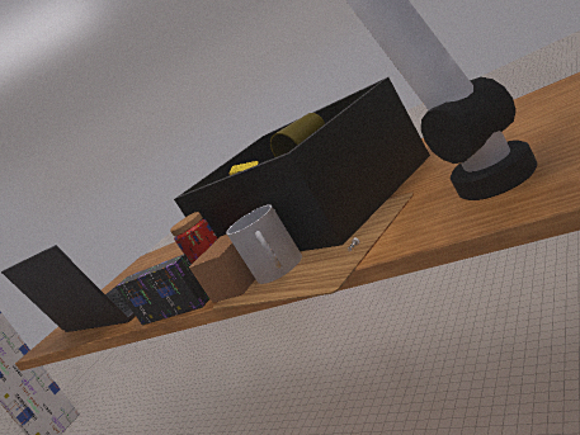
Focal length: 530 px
The mug at pixel column 264, row 245 lies at roughly 82.1 cm from the camera.
The camera sees the box at pixel column 163, row 291 at a depth of 97.5 cm.
From the look of it, the laptop at pixel column 67, row 292 is 117.0 cm from the camera.
Straight-line distance, the mug at pixel column 264, row 245 to the laptop at pixel column 67, row 292: 59.2 cm.
The nearer to the camera, of point column 140, row 302 and point column 67, row 326, is point column 140, row 302.
Measured in 3D, the distance from the box at pixel column 163, row 291 to point column 67, row 326 is 50.2 cm.
Of point column 302, row 175 and point column 569, row 350, the one with the larger depth is point column 569, row 350.
